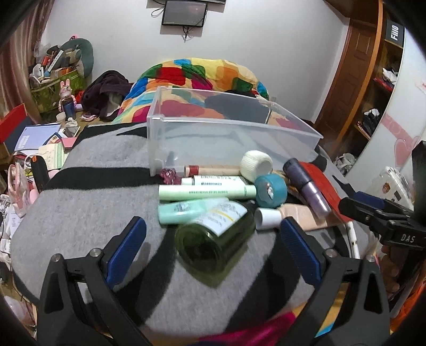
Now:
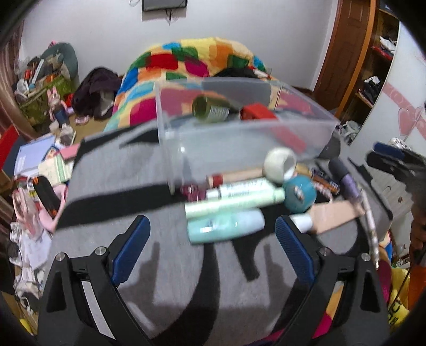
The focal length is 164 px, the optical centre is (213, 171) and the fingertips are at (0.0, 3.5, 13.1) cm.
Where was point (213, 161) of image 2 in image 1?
[195, 154]
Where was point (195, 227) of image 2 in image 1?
[166, 209]
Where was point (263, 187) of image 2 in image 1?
[236, 182]
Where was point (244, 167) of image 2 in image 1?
[222, 164]
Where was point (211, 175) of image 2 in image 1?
[189, 165]
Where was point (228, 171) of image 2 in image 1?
[206, 165]
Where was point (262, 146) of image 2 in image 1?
[243, 149]
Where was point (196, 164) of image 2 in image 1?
[178, 153]
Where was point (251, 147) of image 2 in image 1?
[232, 149]
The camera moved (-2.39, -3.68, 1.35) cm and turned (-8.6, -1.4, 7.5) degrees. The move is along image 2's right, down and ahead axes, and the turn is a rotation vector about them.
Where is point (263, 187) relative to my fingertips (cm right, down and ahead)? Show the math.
Match in image 1: (236, 182)
Lens distortion: small
Corrected for the turn = (236, 182) rotated by (8.6, 1.4, -7.5) degrees = (240, 154)
Parallax in y = 154 − 187 = -33 px
Pixels from centre = 154 − 171 = -17 px
Depth = (focal length × move down − pixels from centre × move ahead) ÷ parallax = (164 × (-3.68) − (-17) × 1.35) ÷ (-33) = (-603.52 − (-22.95)) ÷ (-33) = -580.57 ÷ (-33) = 17.6 cm
Right of the camera ≈ 5.6 cm
Down from the camera ≈ 1.8 cm
From the fingertips = (right, down, depth) − fingertips = (5.6, 1.8, 17.6) − (0.0, 3.5, 13.1) = (5.6, -1.7, 4.5) cm
Between the fingers? no
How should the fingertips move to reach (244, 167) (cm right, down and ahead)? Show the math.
Match in image 1: (222, 164)
Lens distortion: small
Corrected for the turn = (222, 164) rotated by (8.6, 1.4, -7.5) degrees = (224, 138)
Parallax in y = 138 − 167 = -29 px
Pixels from centre = 138 − 171 = -33 px
Depth = (focal length × move down − pixels from centre × move ahead) ÷ parallax = (164 × (-3.68) − (-33) × 1.35) ÷ (-29) = (-603.52 − (-44.55)) ÷ (-29) = -558.97 ÷ (-29) = 19.3 cm
Right of the camera = (x − centre x) × depth ÷ focal length = (244 − 213) × 19.3 ÷ 164 = 3.6 cm
Down from the camera = (y − centre y) × depth ÷ focal length = (167 − 171) × 19.3 ÷ 164 = -0.5 cm
From the fingertips = (right, down, depth) − fingertips = (3.6, -0.5, 19.3) − (0.0, 3.5, 13.1) = (3.6, -4.0, 6.2) cm
Between the fingers? no
